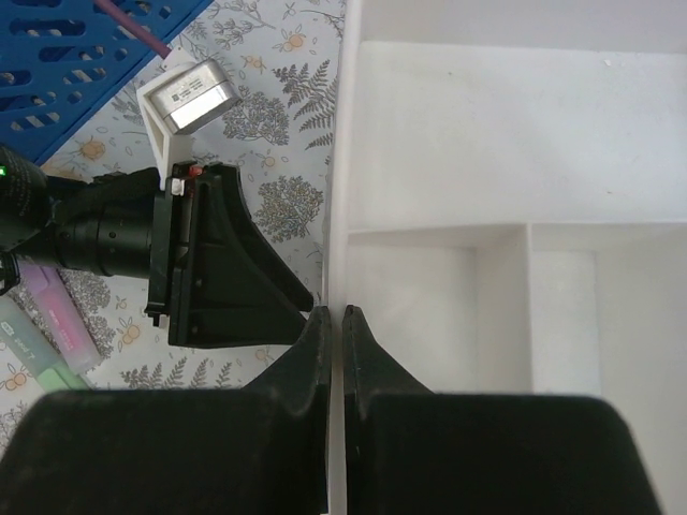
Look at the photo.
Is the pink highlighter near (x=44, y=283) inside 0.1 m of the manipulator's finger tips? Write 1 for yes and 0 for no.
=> 0
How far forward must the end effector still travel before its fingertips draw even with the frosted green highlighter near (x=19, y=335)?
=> 8.9 cm
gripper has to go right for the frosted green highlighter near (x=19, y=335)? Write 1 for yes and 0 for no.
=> 0
